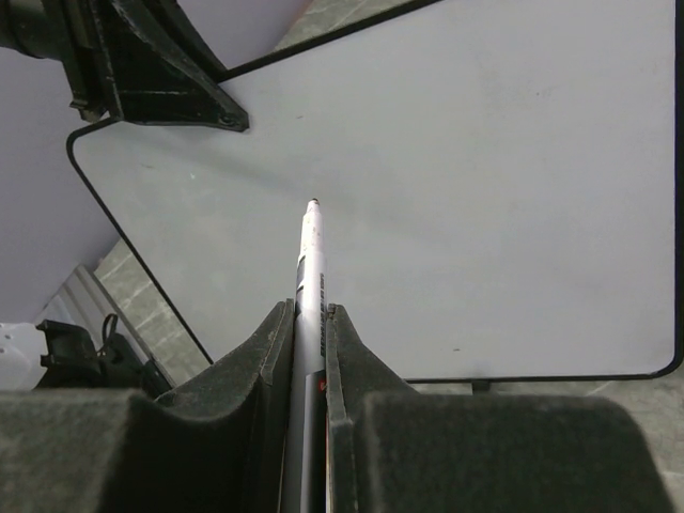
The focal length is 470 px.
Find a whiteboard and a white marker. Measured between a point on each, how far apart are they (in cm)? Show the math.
Whiteboard: pixel (469, 125), depth ≈ 27.3 cm
White marker: pixel (302, 464), depth ≈ 8.9 cm
Offset across the image ≈ 14.6 cm
Depth offset = 27.3 - 8.9 = 18.4 cm
Straight-line distance = sqrt(offset across the image^2 + depth offset^2) = sqrt(14.6^2 + 18.4^2) = 23.5 cm
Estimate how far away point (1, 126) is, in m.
0.623
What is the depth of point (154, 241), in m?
0.411
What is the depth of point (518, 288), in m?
0.337
